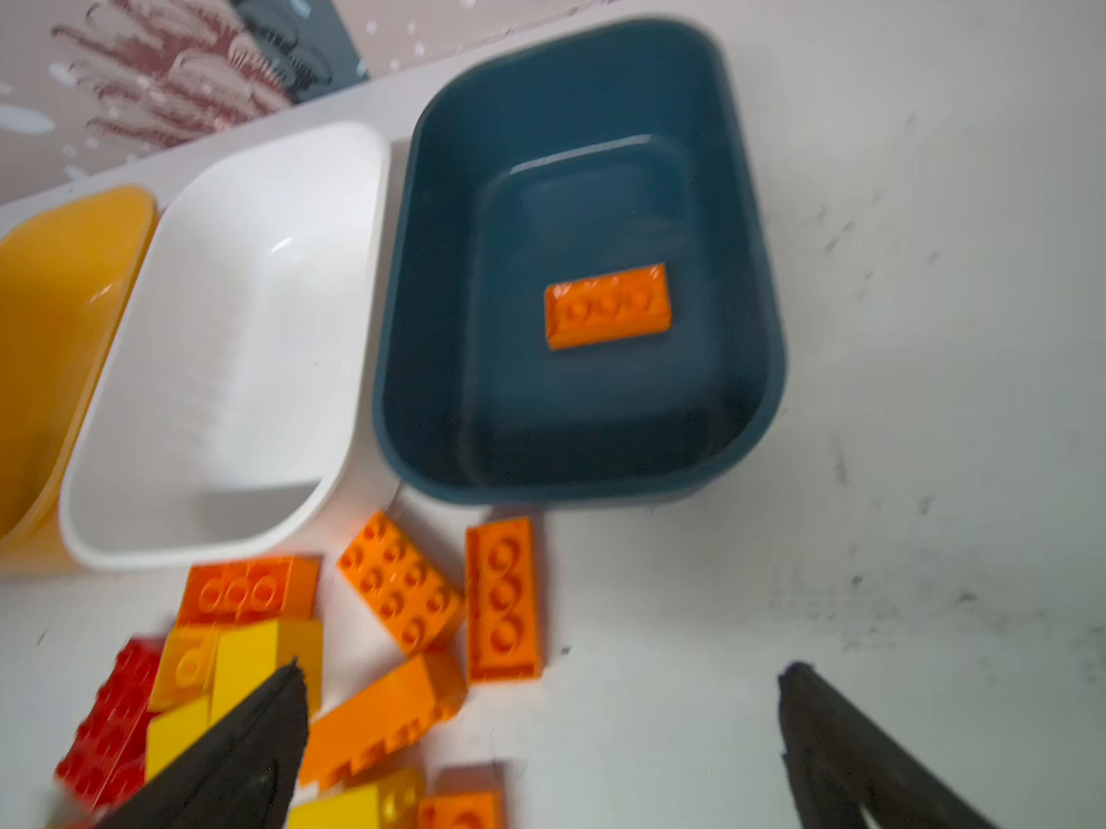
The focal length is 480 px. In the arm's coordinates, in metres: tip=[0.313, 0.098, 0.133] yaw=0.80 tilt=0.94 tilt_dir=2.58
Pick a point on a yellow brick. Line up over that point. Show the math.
Yellow brick: pixel (369, 815)
Where the gripper would land: (624, 677)
Gap right in the image ≈ -0.094 m
Gap up in the image ≈ -0.044 m
Image right, in the arm's axes = (cos(yaw), sin(yaw)) = (cos(0.80), sin(0.80)) = (0.697, 0.717)
Image up, in the arm's axes = (-sin(yaw), cos(yaw)) = (-0.717, 0.697)
Move = gap right × image right + gap up × image up = -0.094 × (0.697, 0.717) + (-0.044) × (-0.717, 0.697) = (-0.034, -0.098) m
New position = tip + move = (0.313, 0.098) + (-0.034, -0.098) = (0.279, 0.000) m
Distance to move = √((-0.034)² + (-0.098)²) = 0.104 m
Lined up already (within 0.02 m)? 0.104 ≥ 0.02, so no
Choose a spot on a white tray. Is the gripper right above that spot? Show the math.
White tray: pixel (228, 456)
Where the gripper would land: (624, 677)
Gap right in the image ≈ -0.237 m
Gap up in the image ≈ 0.113 m
Image right, in the arm's axes = (cos(yaw), sin(yaw)) = (cos(0.80), sin(0.80)) = (0.697, 0.717)
Image up, in the arm's axes = (-sin(yaw), cos(yaw)) = (-0.717, 0.697)
Move = gap right × image right + gap up × image up = -0.237 × (0.697, 0.717) + 0.113 × (-0.717, 0.697) = (-0.246, -0.091) m
New position = tip + move = (0.313, 0.098) + (-0.246, -0.091) = (0.067, 0.007) m
Distance to move = √((-0.246)² + (-0.091)²) = 0.262 m
Lined up (within 0.02 m)? 0.262 ≥ 0.02, so no
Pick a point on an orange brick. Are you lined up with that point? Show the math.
Orange brick: pixel (416, 604)
Where the gripper would land: (624, 677)
Gap right in the image ≈ -0.089 m
Gap up in the image ≈ 0.027 m
Image right, in the arm's axes = (cos(yaw), sin(yaw)) = (cos(0.80), sin(0.80)) = (0.697, 0.717)
Image up, in the arm's axes = (-sin(yaw), cos(yaw)) = (-0.717, 0.697)
Move = gap right × image right + gap up × image up = -0.089 × (0.697, 0.717) + 0.027 × (-0.717, 0.697) = (-0.081, -0.045) m
New position = tip + move = (0.313, 0.098) + (-0.081, -0.045) = (0.232, 0.053) m
Distance to move = √((-0.081)² + (-0.045)²) = 0.093 m
Lined up (within 0.02 m)? 0.093 ≥ 0.02, so no
